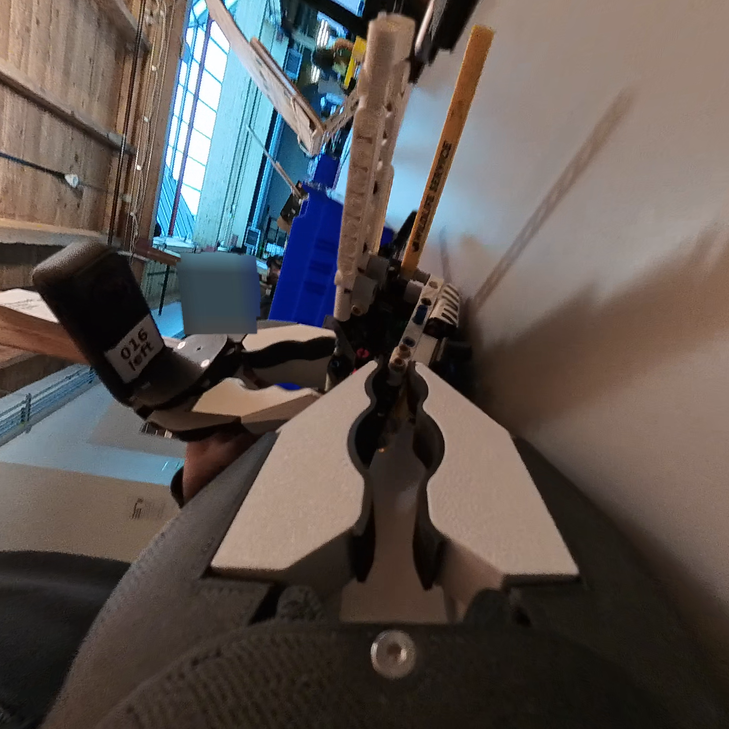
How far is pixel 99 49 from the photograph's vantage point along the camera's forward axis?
4941mm

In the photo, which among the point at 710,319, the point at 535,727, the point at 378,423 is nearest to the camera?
the point at 535,727

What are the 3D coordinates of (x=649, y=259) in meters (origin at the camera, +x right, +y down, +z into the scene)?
(0.081, -0.028, 0.102)

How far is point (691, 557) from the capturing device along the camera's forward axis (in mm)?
69

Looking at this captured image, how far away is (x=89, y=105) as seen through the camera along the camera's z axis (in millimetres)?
4985

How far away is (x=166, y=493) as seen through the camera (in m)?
3.882

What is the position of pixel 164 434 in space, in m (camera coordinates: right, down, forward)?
(-2.325, 0.887, 4.634)

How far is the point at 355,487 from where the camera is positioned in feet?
0.255

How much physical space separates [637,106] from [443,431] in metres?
0.128

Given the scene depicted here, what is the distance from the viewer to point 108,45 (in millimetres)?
5066

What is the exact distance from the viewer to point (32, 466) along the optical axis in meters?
3.625

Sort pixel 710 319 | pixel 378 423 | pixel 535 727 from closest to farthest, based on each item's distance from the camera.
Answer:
1. pixel 535 727
2. pixel 710 319
3. pixel 378 423

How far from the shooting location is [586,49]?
0.165m

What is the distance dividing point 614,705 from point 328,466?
0.201ft

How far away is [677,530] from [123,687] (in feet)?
0.338

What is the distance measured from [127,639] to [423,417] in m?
0.073

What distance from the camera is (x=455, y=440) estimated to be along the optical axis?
9.0cm

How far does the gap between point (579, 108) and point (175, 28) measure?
7105 mm

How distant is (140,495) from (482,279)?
444.6 centimetres

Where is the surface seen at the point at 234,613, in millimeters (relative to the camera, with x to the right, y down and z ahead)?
(-20, 39, 57)

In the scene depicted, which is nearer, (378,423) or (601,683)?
(601,683)

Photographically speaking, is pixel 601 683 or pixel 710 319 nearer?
pixel 601 683
